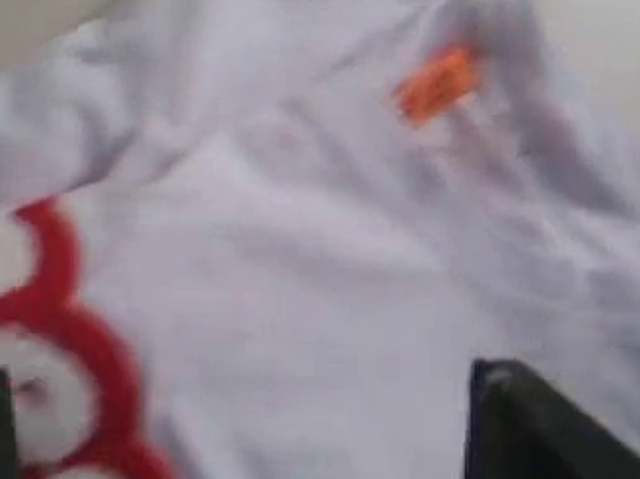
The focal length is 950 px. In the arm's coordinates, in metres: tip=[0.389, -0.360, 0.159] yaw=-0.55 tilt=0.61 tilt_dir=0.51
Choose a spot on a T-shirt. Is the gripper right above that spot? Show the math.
T-shirt: pixel (240, 339)
Spot straight below the gripper: (44, 381)
Offset right in the picture ≈ 0.052 m
Offset up in the picture ≈ 0.012 m
Picture right, in the arm's axes = (cos(yaw), sin(yaw)) = (cos(-0.55), sin(-0.55)) = (0.853, -0.523)
Picture up, in the arm's axes = (-sin(yaw), cos(yaw)) = (0.523, 0.853)
Move = offset right × picture right + offset up × picture up = 0.052 × (0.853, -0.523) + 0.012 × (0.523, 0.853) = (0.051, -0.017) m
Goal = tip + move = (0.389, -0.360) + (0.051, -0.017) = (0.440, -0.377) m
Length of the move = √(0.051² + (-0.017)²) = 0.054 m
Lined up (within 0.02 m)? 0.054 ≥ 0.02, so no
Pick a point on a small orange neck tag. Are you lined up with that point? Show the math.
Small orange neck tag: pixel (448, 76)
Spot straight below the gripper: (44, 381)
Offset right in the picture ≈ 0.139 m
Offset up in the picture ≈ 0.105 m
Picture right, in the arm's axes = (cos(yaw), sin(yaw)) = (cos(-0.55), sin(-0.55)) = (0.853, -0.523)
Picture up, in the arm's axes = (-sin(yaw), cos(yaw)) = (0.523, 0.853)
Move = offset right × picture right + offset up × picture up = 0.139 × (0.853, -0.523) + 0.105 × (0.523, 0.853) = (0.173, 0.017) m
Goal = tip + move = (0.389, -0.360) + (0.173, 0.017) = (0.562, -0.343) m
Length of the move = √(0.173² + 0.017²) = 0.174 m
Lined up (within 0.02 m)? 0.174 ≥ 0.02, so no
